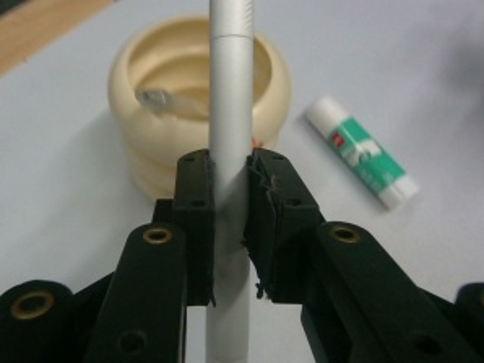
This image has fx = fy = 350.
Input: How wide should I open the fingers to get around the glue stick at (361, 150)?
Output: Around 1.0 in
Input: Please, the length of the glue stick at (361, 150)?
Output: Around 3.8 in
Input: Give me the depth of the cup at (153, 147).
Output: Around 7.1 in
